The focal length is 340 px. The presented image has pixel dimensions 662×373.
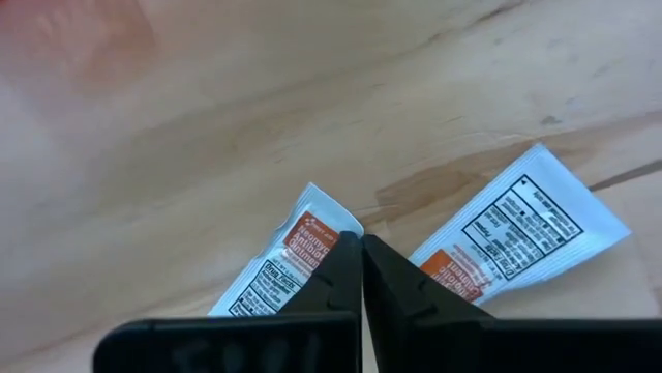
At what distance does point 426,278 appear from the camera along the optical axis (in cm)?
7.5

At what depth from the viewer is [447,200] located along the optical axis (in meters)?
0.101

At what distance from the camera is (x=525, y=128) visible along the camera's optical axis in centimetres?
9.3

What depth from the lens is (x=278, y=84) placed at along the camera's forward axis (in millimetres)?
106

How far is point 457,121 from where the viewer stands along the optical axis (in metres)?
0.096

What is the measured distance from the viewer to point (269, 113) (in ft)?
0.355

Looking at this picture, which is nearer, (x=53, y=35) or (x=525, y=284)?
(x=525, y=284)

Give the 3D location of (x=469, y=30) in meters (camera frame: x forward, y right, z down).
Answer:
(0.091, 0.037, -0.044)

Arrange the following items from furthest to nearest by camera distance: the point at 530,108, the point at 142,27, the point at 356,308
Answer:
1. the point at 142,27
2. the point at 530,108
3. the point at 356,308

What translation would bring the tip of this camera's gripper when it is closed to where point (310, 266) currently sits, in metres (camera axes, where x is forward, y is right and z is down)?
(0.005, -0.018, 0.007)

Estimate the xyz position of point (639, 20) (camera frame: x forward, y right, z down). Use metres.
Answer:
(0.083, 0.076, -0.042)

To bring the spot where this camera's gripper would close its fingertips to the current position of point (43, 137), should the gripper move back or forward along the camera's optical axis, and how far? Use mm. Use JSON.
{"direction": "forward", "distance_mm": 20}

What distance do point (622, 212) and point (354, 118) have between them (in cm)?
7.9

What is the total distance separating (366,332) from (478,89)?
85mm

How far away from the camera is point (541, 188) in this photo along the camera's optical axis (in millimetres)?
94

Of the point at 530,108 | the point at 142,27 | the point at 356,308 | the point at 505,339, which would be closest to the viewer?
the point at 505,339

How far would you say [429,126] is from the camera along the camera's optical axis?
98mm

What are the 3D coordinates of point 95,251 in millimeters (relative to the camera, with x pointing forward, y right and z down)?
(135, -97, 25)

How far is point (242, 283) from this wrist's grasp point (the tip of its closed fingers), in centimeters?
4.7

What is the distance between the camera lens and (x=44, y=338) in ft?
0.494

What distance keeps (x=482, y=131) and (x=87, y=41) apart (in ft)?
0.449

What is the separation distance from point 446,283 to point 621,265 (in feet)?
0.157

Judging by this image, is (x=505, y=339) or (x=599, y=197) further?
(x=599, y=197)

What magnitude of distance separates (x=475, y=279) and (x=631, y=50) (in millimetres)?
73

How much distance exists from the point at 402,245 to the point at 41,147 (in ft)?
0.471

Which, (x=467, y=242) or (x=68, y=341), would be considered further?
(x=68, y=341)

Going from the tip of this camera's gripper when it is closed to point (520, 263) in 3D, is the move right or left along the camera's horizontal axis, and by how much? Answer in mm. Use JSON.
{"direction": "right", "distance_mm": 45}
